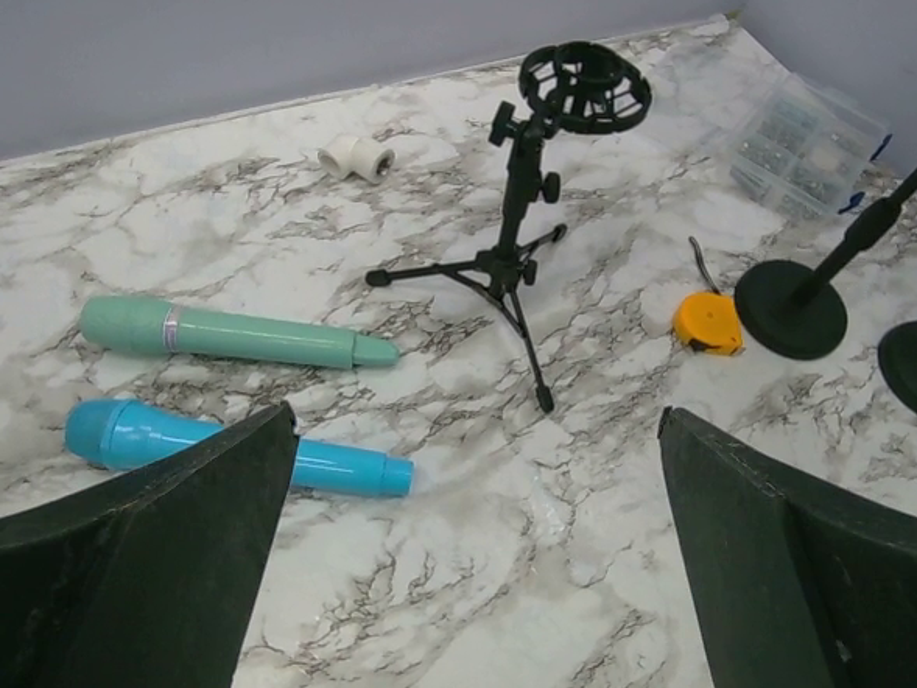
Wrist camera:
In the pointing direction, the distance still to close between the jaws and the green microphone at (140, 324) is 22.1 centimetres.
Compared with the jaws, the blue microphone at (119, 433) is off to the left.
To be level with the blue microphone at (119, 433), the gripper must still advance 13.3 centimetres.
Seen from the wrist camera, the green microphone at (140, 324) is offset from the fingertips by 26.3 centimetres left.
